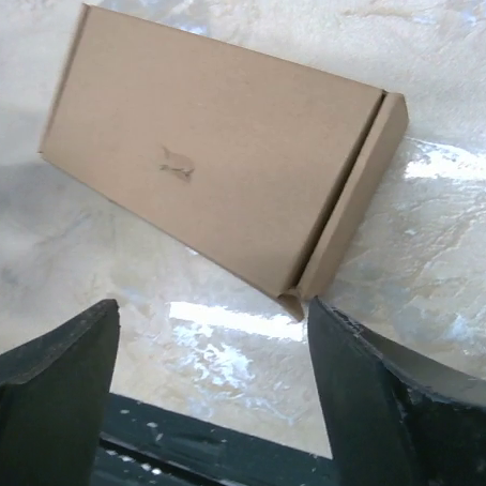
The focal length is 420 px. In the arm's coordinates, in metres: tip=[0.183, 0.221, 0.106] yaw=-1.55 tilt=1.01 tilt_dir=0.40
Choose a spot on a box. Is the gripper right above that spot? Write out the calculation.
Box: at (251, 154)
Where the gripper would land: (299, 294)
Error right in the picture ≈ -0.002 m
Error up in the picture ≈ 0.064 m
Picture right, in the arm's axes = (cos(yaw), sin(yaw)) = (cos(-1.55), sin(-1.55)) = (0.021, -1.000)
Picture up, in the arm's axes = (-sin(yaw), cos(yaw)) = (1.000, 0.021)
Move = error right × picture right + error up × picture up = -0.002 × (0.021, -1.000) + 0.064 × (1.000, 0.021) = (0.064, 0.003) m
New position = tip + move = (0.183, 0.221) + (0.064, 0.003) = (0.247, 0.224) m
Distance to move = √(0.064² + 0.003²) = 0.064 m
Lined up (within 0.02 m)? 0.064 ≥ 0.02, so no
